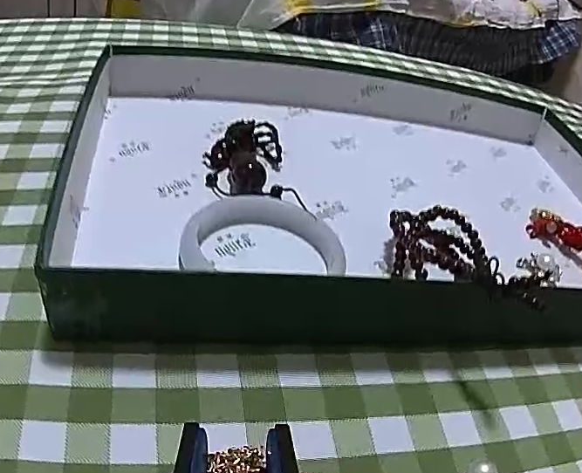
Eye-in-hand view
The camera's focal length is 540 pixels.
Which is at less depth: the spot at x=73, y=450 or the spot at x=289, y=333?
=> the spot at x=73, y=450
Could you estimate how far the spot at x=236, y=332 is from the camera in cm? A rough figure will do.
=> approx. 19 centimeters
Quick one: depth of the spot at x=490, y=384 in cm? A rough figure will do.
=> approx. 20 centimeters
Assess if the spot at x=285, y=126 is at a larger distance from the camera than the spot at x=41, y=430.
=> yep
